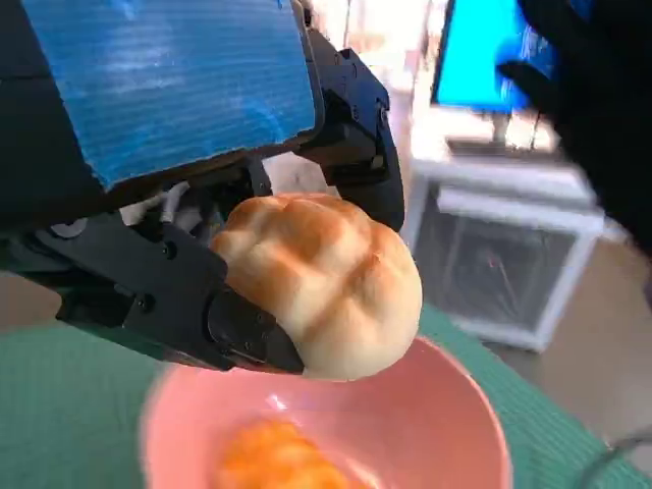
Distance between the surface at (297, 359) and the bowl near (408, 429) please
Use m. 0.198 meters
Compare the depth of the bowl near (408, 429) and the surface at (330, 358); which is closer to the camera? The surface at (330, 358)
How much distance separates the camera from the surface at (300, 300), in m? 0.120 meters
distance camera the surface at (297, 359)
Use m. 0.123 meters
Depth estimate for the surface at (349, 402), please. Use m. 0.302 meters
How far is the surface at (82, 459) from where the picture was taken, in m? 0.283 meters
